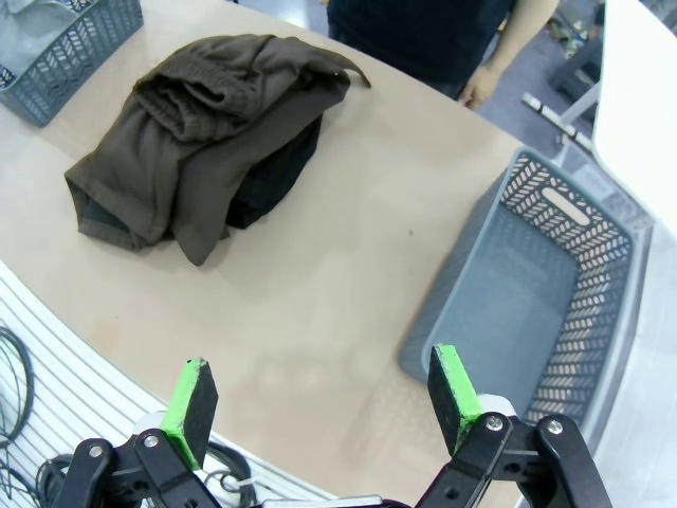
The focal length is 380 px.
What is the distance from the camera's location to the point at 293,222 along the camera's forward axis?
48.8 cm

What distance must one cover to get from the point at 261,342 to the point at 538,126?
1.882 m

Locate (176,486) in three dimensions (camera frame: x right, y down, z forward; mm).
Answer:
(-37, 51, 71)

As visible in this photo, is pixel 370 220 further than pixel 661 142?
No

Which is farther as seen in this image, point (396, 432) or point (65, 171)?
point (65, 171)

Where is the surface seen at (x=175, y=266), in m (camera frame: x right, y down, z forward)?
(-0.204, 0.008, 0.455)

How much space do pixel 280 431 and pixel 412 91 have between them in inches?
20.86

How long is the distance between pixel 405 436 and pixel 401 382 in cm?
6.9

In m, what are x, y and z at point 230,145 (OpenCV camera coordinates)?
(-0.115, -0.122, 0.390)

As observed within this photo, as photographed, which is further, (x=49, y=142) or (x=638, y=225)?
(x=638, y=225)

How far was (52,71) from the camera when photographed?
423mm

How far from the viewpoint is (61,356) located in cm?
52.7

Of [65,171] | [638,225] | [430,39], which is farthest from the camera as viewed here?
[638,225]

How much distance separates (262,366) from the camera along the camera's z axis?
1.436 ft

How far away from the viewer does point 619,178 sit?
0.614 meters

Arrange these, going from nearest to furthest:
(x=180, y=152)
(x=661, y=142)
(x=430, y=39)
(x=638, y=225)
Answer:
(x=180, y=152) → (x=430, y=39) → (x=661, y=142) → (x=638, y=225)

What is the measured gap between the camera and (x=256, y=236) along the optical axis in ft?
1.568

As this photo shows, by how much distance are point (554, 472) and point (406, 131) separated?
534mm

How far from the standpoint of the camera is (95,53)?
492 millimetres

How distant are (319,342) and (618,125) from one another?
783mm

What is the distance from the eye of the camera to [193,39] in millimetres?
556

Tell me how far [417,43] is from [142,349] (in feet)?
2.257

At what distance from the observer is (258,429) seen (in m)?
0.417
